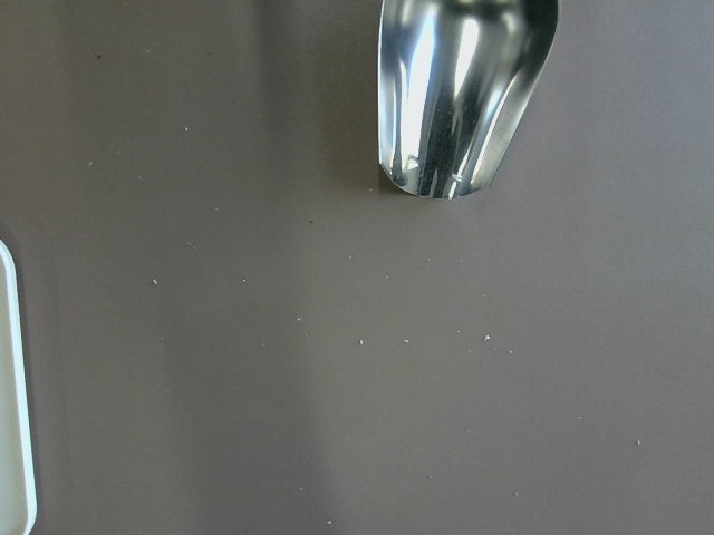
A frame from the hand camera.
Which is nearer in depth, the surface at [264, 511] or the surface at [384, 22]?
The nearer one is the surface at [384, 22].
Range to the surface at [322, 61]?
About 0.323 m.
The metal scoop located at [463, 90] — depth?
I'd estimate 0.304 m.
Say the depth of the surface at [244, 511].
It's about 0.345 m away.
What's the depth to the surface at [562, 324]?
That's 0.335 m.
